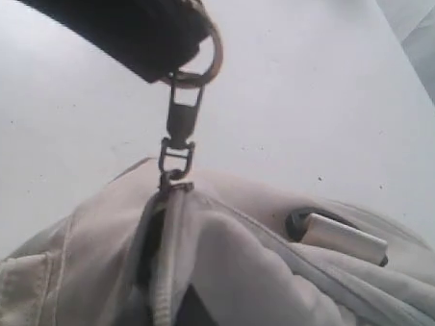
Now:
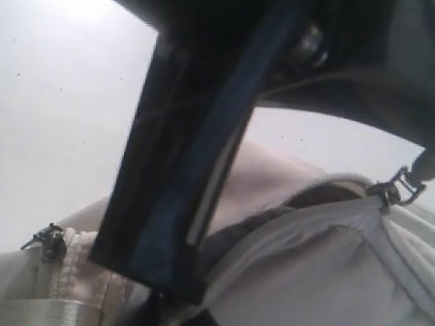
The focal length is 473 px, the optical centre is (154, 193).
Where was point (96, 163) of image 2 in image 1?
[55, 194]
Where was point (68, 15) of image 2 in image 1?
[14, 47]
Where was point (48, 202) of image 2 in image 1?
[7, 240]
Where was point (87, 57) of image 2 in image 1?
[36, 87]
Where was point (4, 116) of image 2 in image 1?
out of view
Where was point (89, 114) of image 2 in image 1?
[44, 145]
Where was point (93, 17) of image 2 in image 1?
[40, 47]
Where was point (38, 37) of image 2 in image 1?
out of view
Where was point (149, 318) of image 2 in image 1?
on the gripper
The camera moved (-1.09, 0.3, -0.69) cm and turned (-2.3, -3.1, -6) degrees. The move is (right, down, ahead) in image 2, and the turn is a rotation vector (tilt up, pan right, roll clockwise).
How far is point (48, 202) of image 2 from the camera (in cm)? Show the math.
Match in image 1: (7, 240)
Lens distortion: small
Without the rotation = (7, 240) rotated by (2.3, 3.1, 6) degrees = (32, 206)
Disparity in x = 32 − 48 = -16 px
Pixels from centre = 32 − 154 = -122 px
Depth = (focal length × move right − pixels from centre × move ahead) ÷ disparity = (473 × (-1.09) − (-122) × (-0.69)) ÷ (-16) = (-515.57 − 84.18) ÷ (-16) = -599.75 ÷ (-16) = 37.5 cm
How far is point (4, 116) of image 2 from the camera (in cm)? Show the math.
Match in image 1: out of view, so can't triangulate
Depth ≈ 39.8 cm
